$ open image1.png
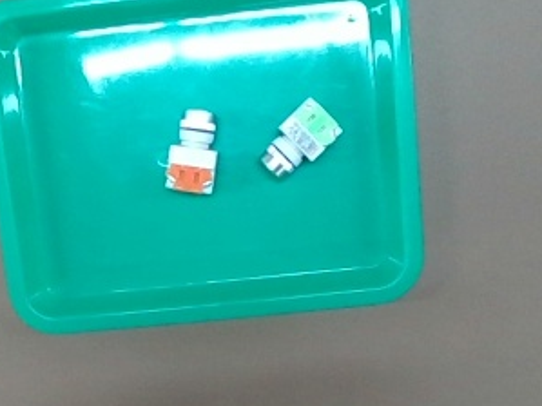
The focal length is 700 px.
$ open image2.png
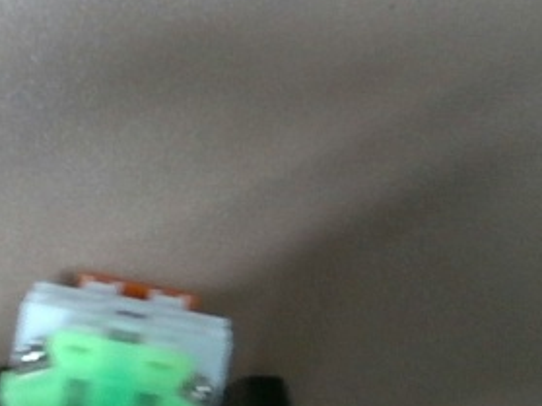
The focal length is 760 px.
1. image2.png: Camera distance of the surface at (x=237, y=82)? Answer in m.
About 0.141m.
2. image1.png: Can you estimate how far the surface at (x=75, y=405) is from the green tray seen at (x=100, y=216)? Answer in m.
Just about 0.167m.
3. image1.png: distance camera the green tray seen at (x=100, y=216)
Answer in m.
Looks like 0.575m.
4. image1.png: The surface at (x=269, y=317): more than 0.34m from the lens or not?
yep
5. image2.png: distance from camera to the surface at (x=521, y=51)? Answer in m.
The surface at (x=521, y=51) sits about 0.144m away.
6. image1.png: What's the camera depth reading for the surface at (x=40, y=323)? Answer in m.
Somewhere near 0.551m.
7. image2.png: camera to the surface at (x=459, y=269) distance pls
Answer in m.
About 0.154m.
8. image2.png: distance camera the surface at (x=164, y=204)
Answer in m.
It's roughly 0.146m from the lens.
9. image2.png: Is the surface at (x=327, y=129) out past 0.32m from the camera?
nope
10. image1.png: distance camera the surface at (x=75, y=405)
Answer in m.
The depth is 0.587m.
